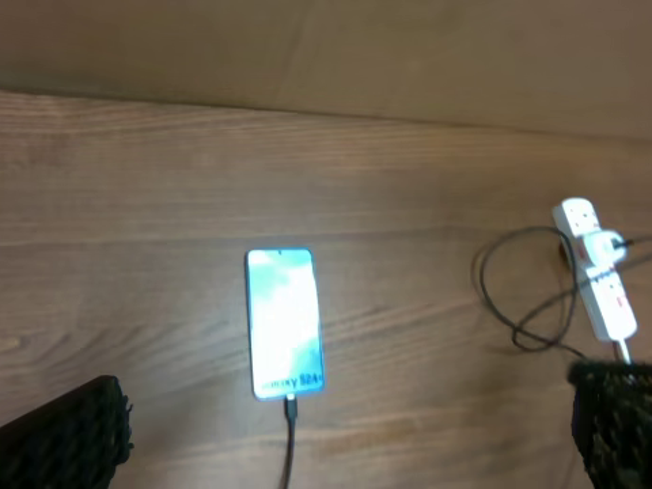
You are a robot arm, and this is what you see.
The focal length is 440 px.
Q1. Is the gripper going to be short of the phone at <281, 283> even after moving 520 mm in the direction it points? True or false?
A1. false

Q2. Is the phone at <281, 283> to the gripper's left or to its right?
A2. left

